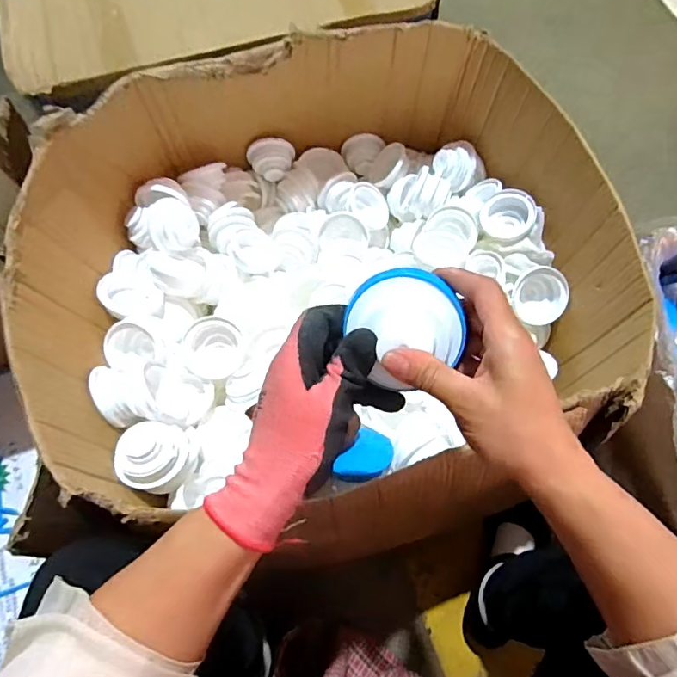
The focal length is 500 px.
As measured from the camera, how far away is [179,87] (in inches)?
25.79

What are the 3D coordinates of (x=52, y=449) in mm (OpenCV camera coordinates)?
(-246, 97, 446)

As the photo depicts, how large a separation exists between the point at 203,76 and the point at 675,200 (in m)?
0.980

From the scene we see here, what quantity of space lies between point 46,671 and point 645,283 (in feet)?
1.907

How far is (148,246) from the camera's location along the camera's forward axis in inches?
27.94

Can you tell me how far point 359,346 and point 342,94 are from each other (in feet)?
1.877

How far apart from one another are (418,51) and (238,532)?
64.2 centimetres

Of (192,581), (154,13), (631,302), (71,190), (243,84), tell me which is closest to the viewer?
(192,581)

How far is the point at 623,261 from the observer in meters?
0.531

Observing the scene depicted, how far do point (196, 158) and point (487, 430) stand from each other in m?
0.667

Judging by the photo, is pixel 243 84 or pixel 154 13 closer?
pixel 243 84

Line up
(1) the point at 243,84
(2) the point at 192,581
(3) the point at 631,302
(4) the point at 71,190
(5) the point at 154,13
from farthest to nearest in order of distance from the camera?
(5) the point at 154,13
(1) the point at 243,84
(4) the point at 71,190
(3) the point at 631,302
(2) the point at 192,581

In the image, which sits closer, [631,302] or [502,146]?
[631,302]

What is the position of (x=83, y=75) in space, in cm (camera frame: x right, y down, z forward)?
(-33.2, -34.3, 70.2)

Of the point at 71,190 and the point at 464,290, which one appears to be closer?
the point at 464,290

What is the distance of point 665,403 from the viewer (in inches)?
19.00

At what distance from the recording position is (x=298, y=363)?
0.308 metres

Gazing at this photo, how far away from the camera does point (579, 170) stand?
0.584m

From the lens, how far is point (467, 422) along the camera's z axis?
26.8 cm

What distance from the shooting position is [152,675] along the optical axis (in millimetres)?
276

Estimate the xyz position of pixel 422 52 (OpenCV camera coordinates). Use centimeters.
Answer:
(11.2, -37.5, 67.1)

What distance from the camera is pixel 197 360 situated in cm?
61.3

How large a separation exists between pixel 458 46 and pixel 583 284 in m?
0.347
